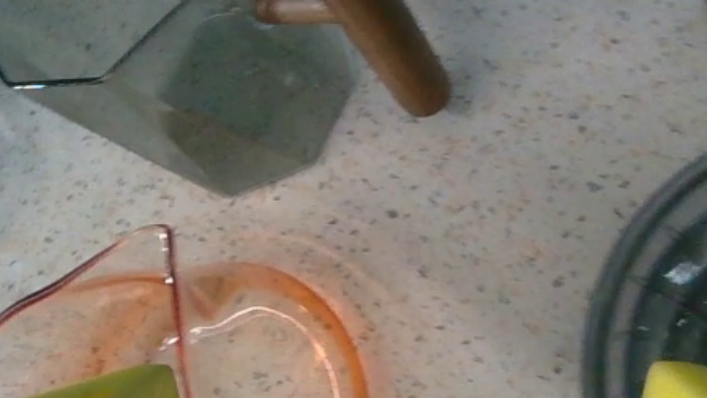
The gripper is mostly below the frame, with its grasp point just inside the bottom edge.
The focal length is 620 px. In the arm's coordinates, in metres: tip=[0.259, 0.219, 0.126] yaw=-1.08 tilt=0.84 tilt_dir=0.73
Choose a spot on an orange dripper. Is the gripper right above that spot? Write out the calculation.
Orange dripper: at (209, 397)
Going straight down, the gripper lands at: (501, 391)
Error right in the image ≈ -0.106 m
Error up in the image ≈ -0.002 m
Image right, in the arm's axes = (cos(yaw), sin(yaw)) = (cos(-1.08), sin(-1.08)) = (0.471, -0.882)
Image up, in the arm's axes = (-sin(yaw), cos(yaw)) = (0.882, 0.471)
Move = error right × image right + error up × image up = -0.106 × (0.471, -0.882) + (-0.002) × (0.882, 0.471) = (-0.052, 0.093) m
New position = tip + move = (0.259, 0.219) + (-0.052, 0.093) = (0.207, 0.312) m
Distance to move = √((-0.052)² + 0.093²) = 0.107 m
Lined up (within 0.02 m)? 0.107 ≥ 0.02, so no
